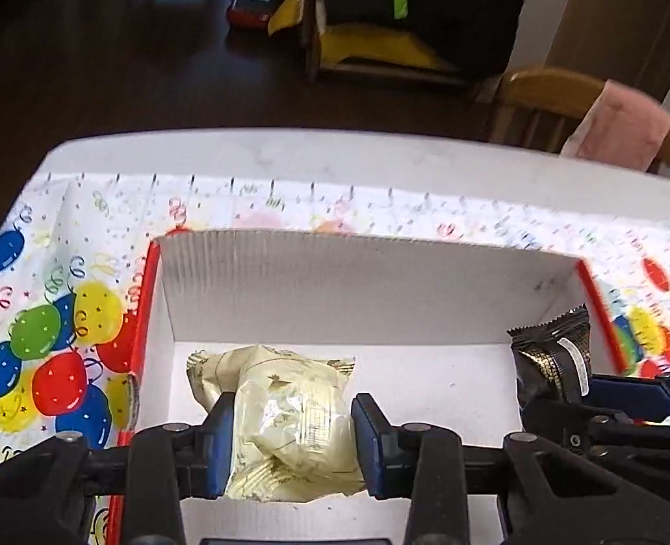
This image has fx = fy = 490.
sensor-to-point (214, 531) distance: 25.8 cm
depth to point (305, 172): 47.7 cm
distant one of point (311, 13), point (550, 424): point (311, 13)
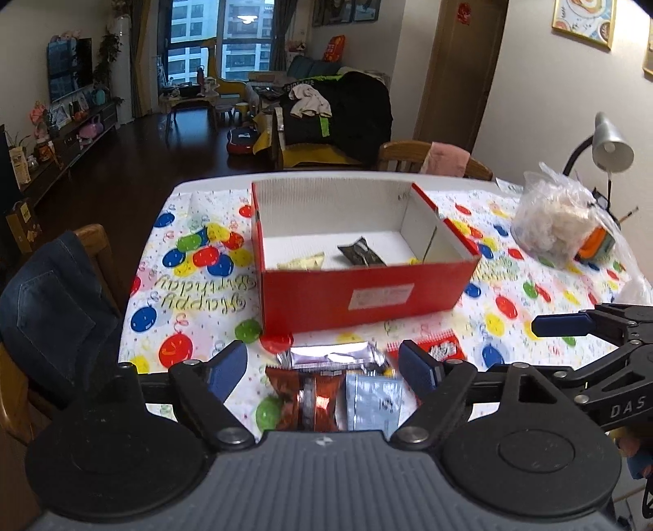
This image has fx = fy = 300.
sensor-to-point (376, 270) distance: 32.2 cm
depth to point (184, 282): 41.5 cm
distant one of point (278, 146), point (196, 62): point (196, 62)
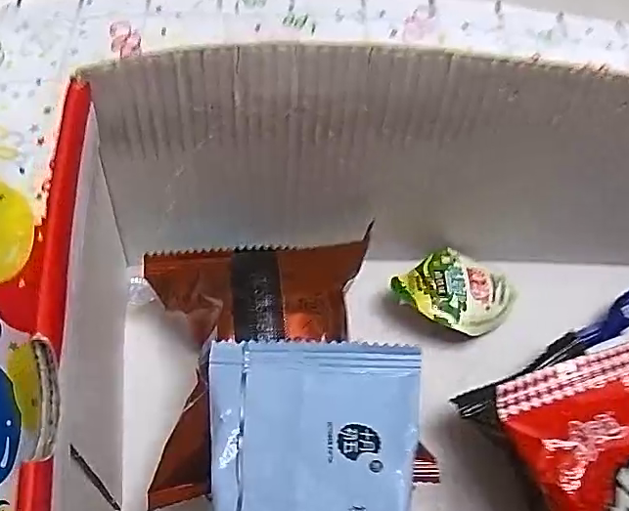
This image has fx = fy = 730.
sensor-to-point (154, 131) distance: 22.7 cm
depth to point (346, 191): 26.0 cm
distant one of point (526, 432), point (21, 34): point (21, 34)
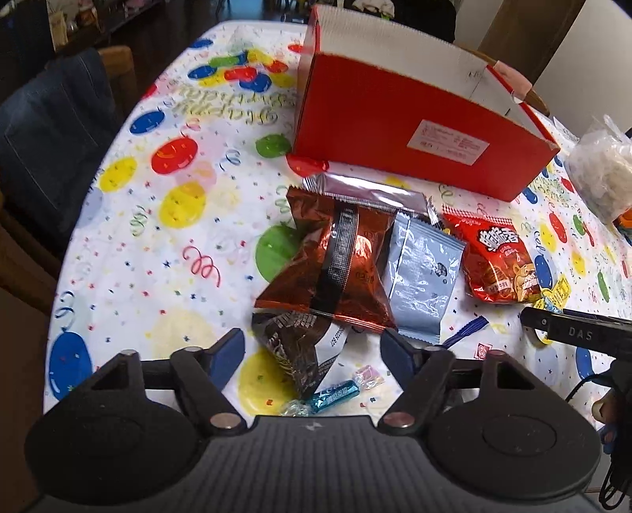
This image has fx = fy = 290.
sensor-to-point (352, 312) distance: 17.1 cm
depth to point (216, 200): 22.8 cm
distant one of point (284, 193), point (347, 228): point (284, 193)
